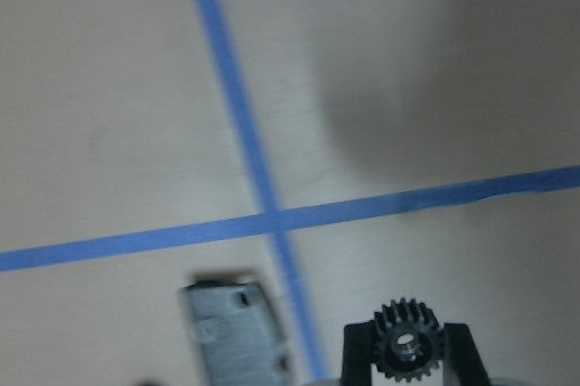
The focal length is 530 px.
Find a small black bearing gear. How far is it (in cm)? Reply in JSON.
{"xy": [419, 352], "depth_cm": 15.4}
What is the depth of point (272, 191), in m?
0.241
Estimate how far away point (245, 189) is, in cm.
24.1
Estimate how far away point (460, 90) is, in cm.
22.4
